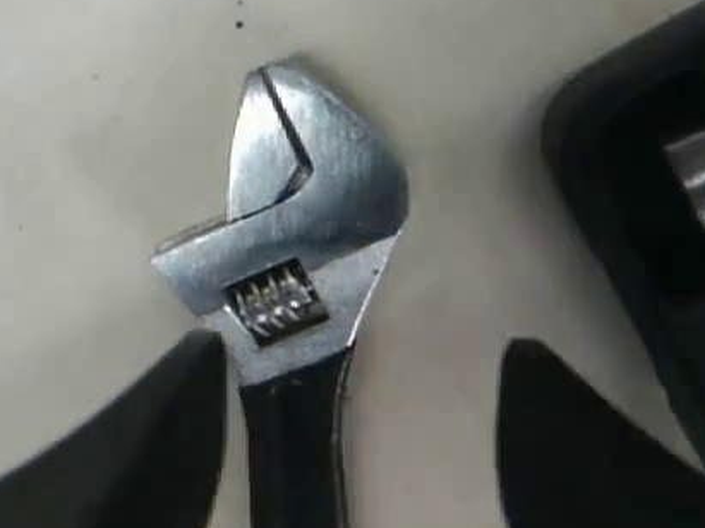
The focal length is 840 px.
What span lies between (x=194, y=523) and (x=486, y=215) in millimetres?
88

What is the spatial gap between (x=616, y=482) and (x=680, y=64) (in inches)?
3.08

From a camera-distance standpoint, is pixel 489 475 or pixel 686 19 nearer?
pixel 686 19

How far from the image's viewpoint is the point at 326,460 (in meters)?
0.183

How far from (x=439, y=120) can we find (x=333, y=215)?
0.091 ft

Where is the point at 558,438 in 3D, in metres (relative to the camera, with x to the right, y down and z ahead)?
(0.022, 0.019, 0.095)

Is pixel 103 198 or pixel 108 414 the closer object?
pixel 108 414

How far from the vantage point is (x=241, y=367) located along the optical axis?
178mm

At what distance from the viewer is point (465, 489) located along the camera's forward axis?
0.623 ft

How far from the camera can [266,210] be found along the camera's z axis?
16.4 centimetres

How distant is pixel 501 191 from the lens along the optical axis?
0.550 feet

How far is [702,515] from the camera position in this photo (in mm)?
77

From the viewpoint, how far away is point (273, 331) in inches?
6.82

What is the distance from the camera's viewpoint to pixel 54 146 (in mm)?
162

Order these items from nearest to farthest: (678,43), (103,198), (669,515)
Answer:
1. (669,515)
2. (678,43)
3. (103,198)

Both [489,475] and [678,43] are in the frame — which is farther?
[489,475]

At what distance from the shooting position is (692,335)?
0.489ft

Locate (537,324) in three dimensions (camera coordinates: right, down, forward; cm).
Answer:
(3.8, 1.2, 17.8)

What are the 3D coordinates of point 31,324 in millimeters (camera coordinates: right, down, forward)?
(-66, 12, 175)

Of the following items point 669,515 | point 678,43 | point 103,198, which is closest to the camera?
point 669,515

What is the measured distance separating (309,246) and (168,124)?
0.036 m

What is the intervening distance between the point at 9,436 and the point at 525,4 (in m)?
0.138

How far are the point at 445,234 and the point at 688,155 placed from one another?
50 millimetres
